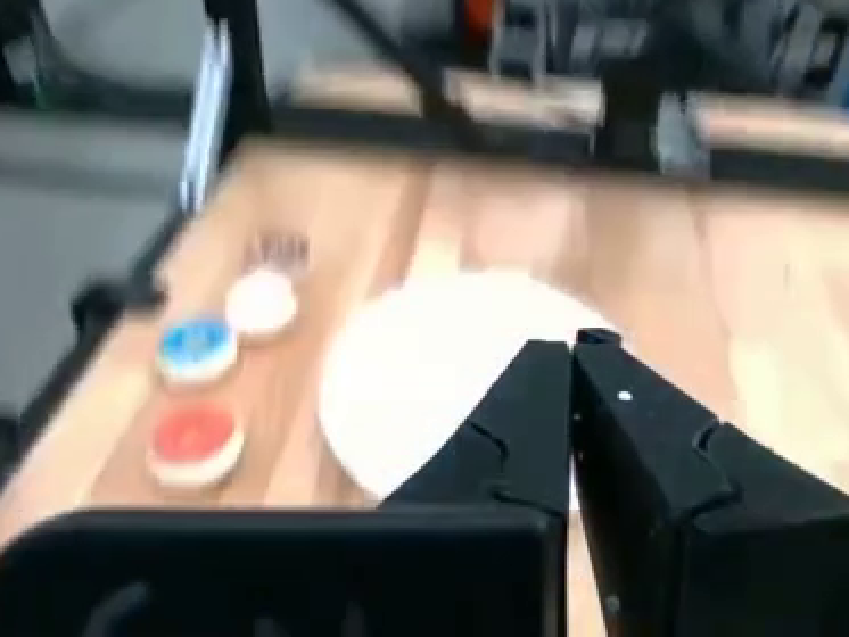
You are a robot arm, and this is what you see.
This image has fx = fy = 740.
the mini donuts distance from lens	0.454 m
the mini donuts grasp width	0.046 m
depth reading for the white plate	0.459 m
